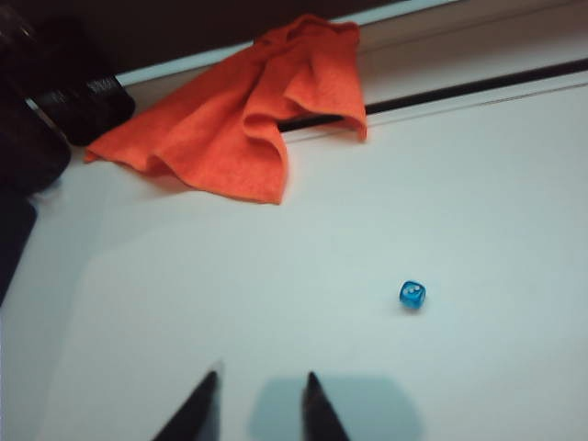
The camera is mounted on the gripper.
| d(the crumpled orange cloth seen at (x=249, y=120), the blue die seen at (x=412, y=294)) (centimeters) | 20.4 |
| d(the surface at (x=17, y=337), the surface at (x=186, y=297)) (centimeters) | 13.6 |
| d(the surface at (x=212, y=377), the surface at (x=479, y=148)) (centimeters) | 22.9 |
| d(the surface at (x=322, y=138), the surface at (x=131, y=174)) (centimeters) | 18.2 |
